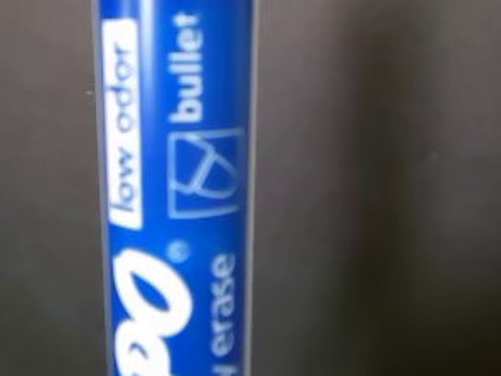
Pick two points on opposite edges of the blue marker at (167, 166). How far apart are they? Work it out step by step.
Physical size ≈ 1.9 cm
Edge pixels: (102, 166), (252, 166)
Apparent size = 252 - 102 = 150 px
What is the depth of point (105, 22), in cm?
7.1
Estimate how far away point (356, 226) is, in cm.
14.1
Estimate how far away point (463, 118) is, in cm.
12.3
